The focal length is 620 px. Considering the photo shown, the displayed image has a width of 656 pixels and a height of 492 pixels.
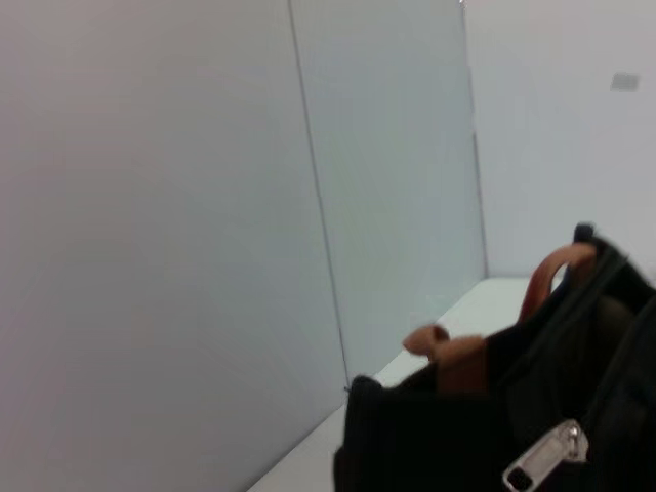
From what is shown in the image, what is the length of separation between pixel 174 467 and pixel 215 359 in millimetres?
77

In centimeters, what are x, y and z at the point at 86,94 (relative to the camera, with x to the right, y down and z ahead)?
(-13.5, -8.9, 36.4)

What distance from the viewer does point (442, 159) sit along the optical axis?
727mm

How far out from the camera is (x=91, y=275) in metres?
0.369

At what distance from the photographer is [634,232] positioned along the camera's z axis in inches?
30.97

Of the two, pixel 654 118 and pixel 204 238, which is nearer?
pixel 204 238

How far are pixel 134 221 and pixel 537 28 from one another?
553 millimetres

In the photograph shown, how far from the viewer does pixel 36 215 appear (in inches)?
13.53

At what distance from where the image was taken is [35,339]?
13.51 inches

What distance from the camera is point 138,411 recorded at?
40.0cm

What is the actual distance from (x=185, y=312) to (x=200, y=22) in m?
0.197

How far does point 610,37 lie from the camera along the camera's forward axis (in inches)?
28.24

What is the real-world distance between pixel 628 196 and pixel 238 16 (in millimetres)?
553

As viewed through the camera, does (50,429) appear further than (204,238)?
No

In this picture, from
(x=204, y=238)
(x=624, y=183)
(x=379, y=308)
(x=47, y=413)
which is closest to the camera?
(x=47, y=413)

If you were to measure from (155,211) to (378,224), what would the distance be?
272 mm

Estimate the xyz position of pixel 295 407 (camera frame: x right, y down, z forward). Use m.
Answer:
(-0.022, 0.135, 0.530)

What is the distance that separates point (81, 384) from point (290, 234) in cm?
20.9

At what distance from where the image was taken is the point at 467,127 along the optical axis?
2.564ft

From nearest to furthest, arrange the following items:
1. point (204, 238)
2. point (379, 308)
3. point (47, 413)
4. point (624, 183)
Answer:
1. point (47, 413)
2. point (204, 238)
3. point (379, 308)
4. point (624, 183)

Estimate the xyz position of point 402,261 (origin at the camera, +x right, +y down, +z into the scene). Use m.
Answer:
(0.087, 0.014, 0.666)

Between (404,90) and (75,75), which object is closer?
(75,75)

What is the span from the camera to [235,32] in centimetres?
45.0
